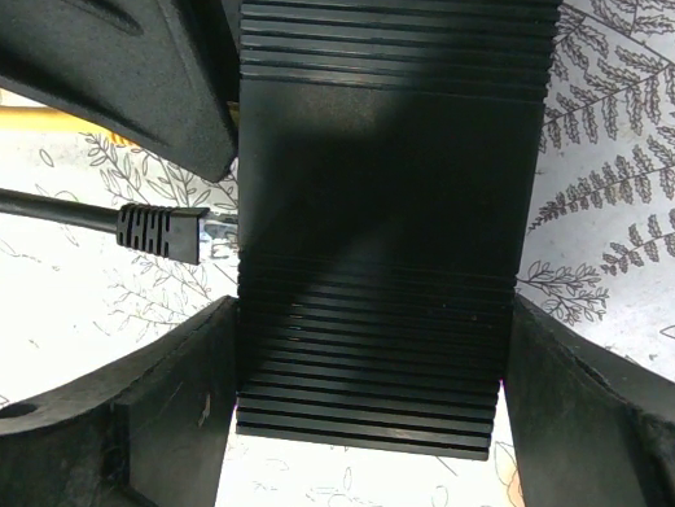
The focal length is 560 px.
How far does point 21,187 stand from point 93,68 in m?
0.077

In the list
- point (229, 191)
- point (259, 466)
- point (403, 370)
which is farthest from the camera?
point (259, 466)

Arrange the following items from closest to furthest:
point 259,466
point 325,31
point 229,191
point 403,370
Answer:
1. point 325,31
2. point 403,370
3. point 229,191
4. point 259,466

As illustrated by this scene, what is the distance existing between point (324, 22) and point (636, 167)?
0.279 feet

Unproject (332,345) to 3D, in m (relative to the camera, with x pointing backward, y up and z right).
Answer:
(-0.136, -0.022, -0.001)

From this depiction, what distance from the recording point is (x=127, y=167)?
0.170m

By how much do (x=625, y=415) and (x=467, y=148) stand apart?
6.5 cm

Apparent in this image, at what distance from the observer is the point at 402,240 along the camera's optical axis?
0.412 feet

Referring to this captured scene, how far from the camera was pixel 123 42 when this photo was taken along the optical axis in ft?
0.389

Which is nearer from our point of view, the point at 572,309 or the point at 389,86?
the point at 389,86

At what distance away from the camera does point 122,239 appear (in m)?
0.146

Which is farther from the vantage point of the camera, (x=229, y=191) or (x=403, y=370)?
(x=229, y=191)

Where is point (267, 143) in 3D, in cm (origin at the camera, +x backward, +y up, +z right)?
(-12.2, 2.4, -1.5)

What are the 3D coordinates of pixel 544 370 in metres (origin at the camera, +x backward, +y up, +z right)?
(-0.102, -0.022, 0.039)

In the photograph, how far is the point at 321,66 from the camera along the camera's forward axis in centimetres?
11.6

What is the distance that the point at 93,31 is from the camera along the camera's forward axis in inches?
4.64

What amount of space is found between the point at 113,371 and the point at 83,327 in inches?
4.20

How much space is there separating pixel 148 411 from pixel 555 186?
4.31 inches

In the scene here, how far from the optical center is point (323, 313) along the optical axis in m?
0.133

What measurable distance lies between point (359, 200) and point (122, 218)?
0.204ft

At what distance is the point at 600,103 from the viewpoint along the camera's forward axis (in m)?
0.133

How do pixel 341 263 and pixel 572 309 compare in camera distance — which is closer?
pixel 341 263

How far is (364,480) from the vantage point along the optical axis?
7.28 inches
